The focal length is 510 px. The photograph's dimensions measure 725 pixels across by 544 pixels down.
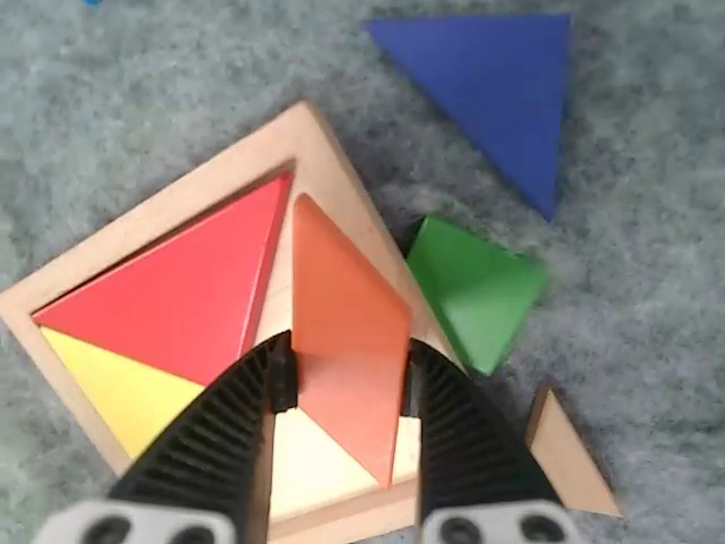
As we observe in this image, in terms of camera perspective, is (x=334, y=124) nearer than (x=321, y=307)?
No

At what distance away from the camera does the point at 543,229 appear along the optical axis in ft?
0.45

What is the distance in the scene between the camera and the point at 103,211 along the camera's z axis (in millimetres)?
161

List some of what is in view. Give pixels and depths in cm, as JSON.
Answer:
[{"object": "red wooden triangle", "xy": [181, 294], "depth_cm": 15.3}, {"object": "orange wooden parallelogram", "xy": [350, 300], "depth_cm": 10.5}, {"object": "square wooden tray", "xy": [170, 207], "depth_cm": 14.7}]

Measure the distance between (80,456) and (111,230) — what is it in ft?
0.33

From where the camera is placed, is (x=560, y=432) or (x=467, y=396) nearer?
(x=467, y=396)

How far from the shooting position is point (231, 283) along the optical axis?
14.9 centimetres

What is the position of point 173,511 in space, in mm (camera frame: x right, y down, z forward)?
(-26, 35, 74)

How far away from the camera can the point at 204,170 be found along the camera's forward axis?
0.14 metres

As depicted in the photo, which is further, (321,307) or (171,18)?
(171,18)

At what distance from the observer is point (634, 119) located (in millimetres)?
127

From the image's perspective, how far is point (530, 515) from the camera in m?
0.08

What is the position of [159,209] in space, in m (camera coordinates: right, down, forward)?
(-0.057, -0.017, 0.148)

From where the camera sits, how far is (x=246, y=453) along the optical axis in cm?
8.8

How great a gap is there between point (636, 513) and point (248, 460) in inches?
5.47

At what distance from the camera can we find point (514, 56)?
0.12m

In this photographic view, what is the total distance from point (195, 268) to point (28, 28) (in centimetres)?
8.3
